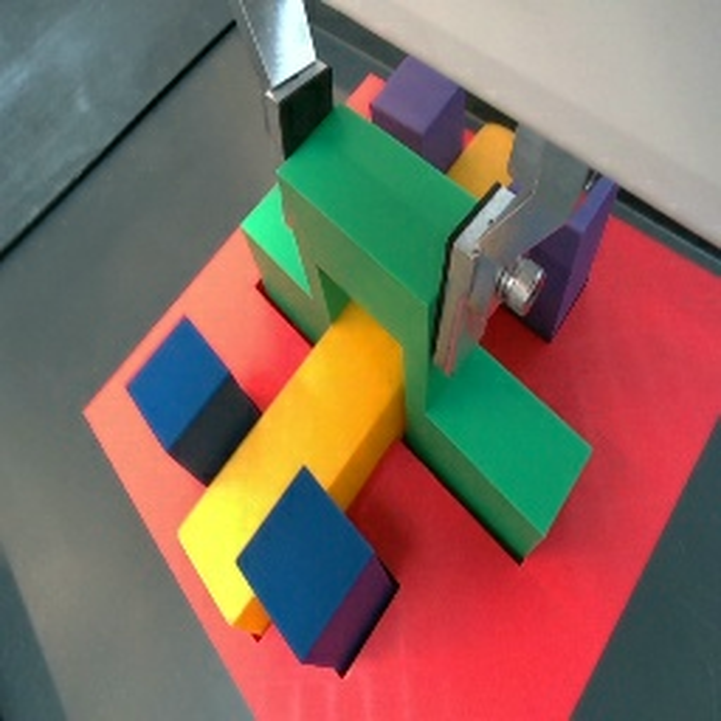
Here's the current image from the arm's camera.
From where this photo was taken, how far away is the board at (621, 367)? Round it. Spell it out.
Eighteen centimetres.
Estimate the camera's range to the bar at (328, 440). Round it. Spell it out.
Seventeen centimetres.
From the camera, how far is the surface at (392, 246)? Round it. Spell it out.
Thirteen centimetres.
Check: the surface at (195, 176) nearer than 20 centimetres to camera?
No.
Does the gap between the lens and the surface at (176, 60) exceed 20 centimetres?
Yes.
